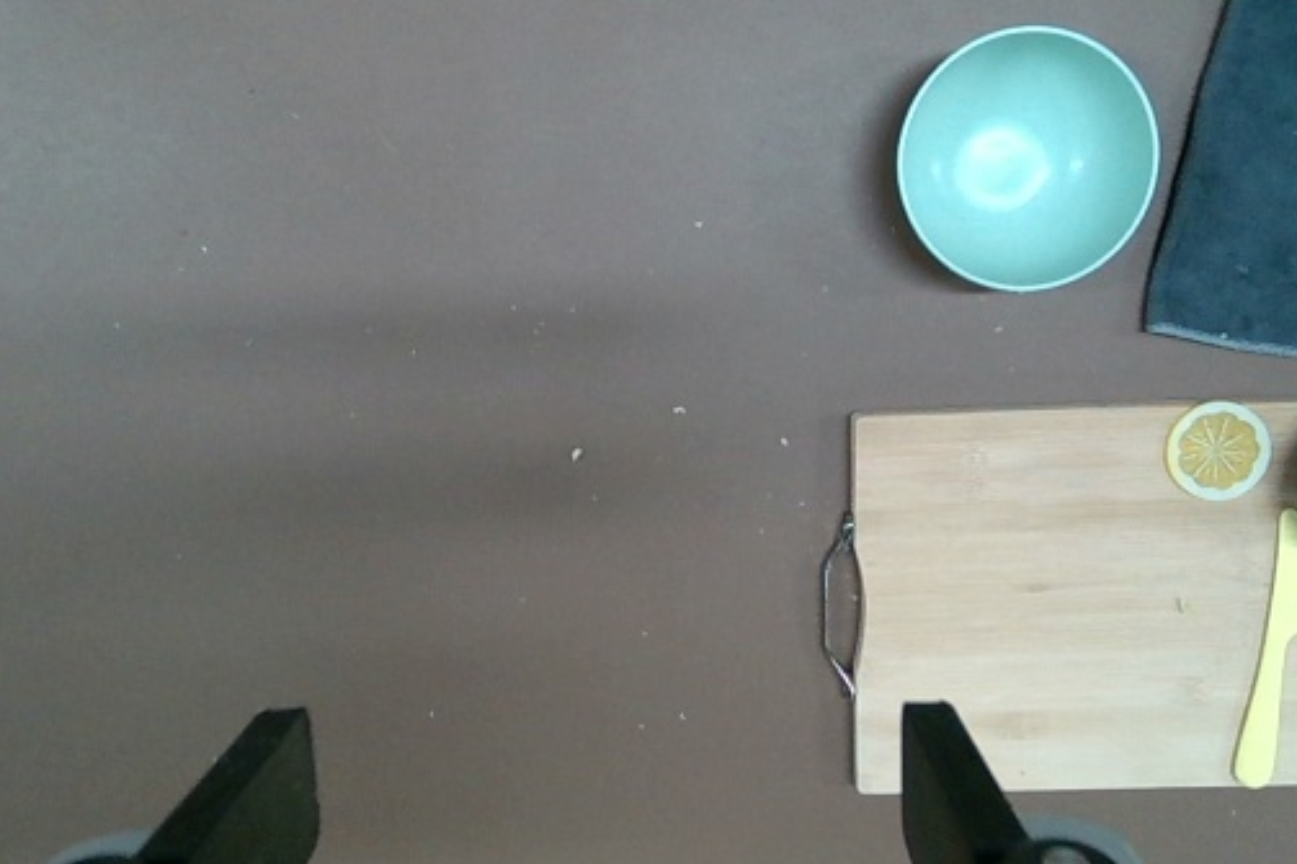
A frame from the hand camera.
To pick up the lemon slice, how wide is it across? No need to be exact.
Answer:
6 cm
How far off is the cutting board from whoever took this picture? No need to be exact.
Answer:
58 cm
